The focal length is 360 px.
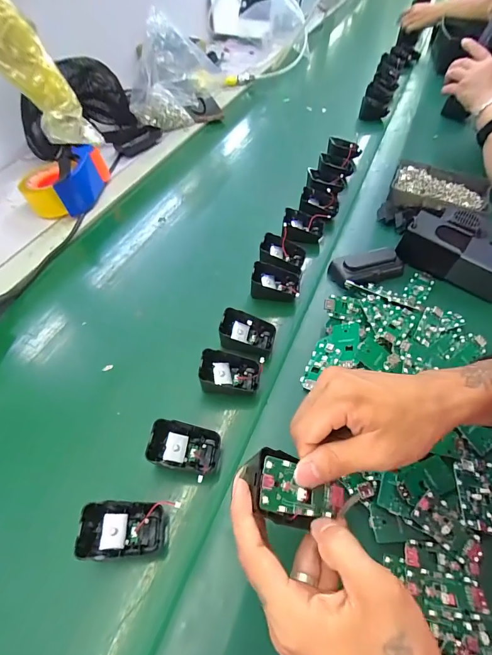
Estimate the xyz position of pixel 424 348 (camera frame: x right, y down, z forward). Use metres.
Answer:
(0.218, 0.026, 0.439)

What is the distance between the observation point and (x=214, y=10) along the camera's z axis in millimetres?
1251

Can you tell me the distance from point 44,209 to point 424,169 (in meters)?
0.676

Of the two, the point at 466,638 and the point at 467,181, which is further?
the point at 467,181

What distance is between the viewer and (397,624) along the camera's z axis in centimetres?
18.1

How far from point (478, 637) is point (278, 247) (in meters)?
0.471

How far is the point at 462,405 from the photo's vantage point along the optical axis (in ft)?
0.824

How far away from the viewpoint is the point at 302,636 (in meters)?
0.182

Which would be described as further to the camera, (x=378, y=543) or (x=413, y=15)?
(x=413, y=15)

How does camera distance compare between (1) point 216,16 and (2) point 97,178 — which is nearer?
(2) point 97,178

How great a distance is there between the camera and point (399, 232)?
0.593 metres

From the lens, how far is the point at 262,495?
230mm

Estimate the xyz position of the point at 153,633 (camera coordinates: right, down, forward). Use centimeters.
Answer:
(-7.5, 24.9, 29.3)

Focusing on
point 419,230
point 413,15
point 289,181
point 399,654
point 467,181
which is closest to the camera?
point 399,654

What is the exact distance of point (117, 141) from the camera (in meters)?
0.859

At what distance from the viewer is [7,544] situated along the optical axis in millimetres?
534

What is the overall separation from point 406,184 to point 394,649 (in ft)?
2.158

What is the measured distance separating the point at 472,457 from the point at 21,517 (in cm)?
62.8

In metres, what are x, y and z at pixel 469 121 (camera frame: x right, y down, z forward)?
(0.544, -0.504, 0.878)

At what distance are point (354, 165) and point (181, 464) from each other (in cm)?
67.1

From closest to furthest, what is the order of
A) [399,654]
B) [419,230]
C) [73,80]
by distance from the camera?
1. [399,654]
2. [419,230]
3. [73,80]

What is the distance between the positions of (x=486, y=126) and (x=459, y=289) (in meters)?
0.343

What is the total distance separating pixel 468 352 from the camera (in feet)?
1.463
